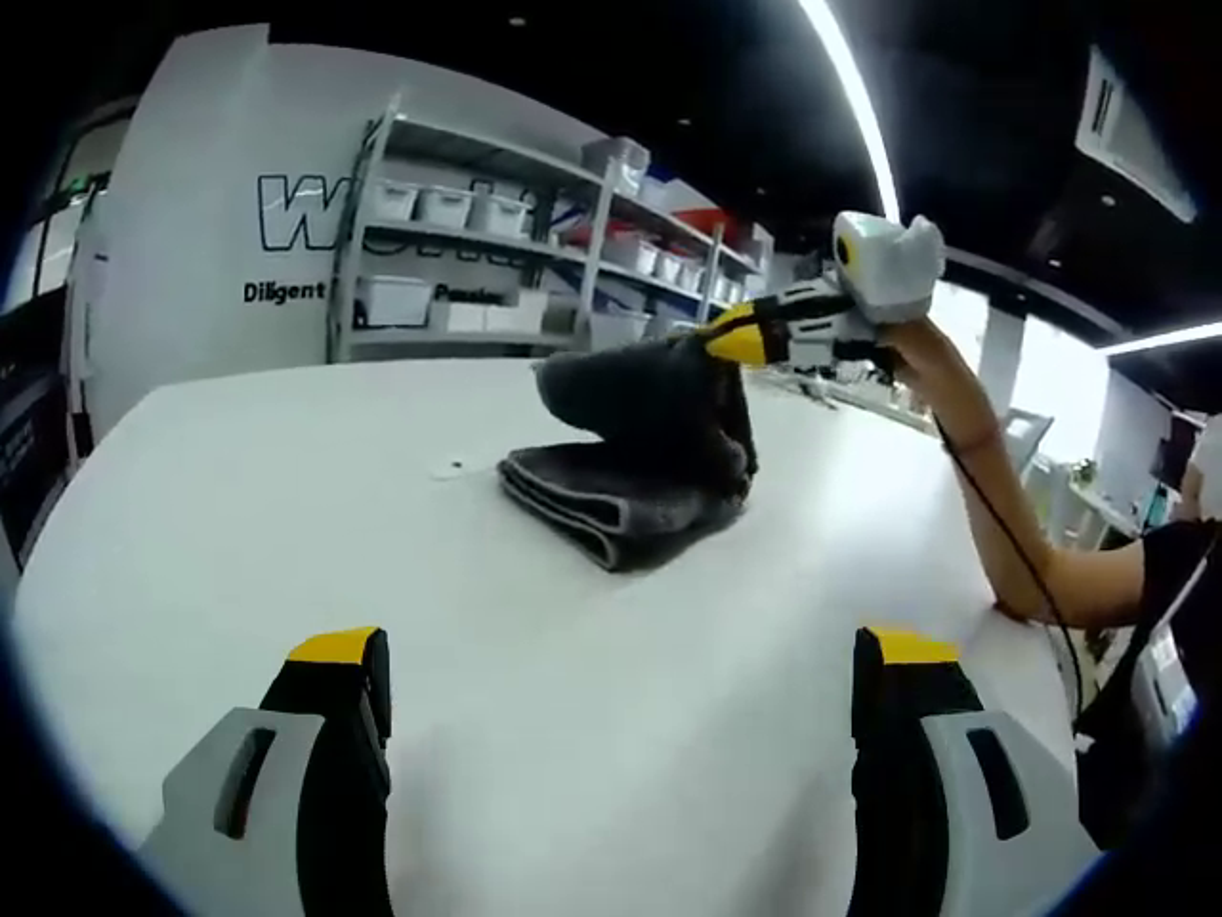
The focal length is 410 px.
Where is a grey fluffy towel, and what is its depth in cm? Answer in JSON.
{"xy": [669, 472], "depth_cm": 33.9}
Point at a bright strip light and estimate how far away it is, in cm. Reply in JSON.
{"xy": [881, 163], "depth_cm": 186.8}
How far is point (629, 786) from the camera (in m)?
0.120
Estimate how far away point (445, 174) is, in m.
1.989
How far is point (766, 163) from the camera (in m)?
3.152
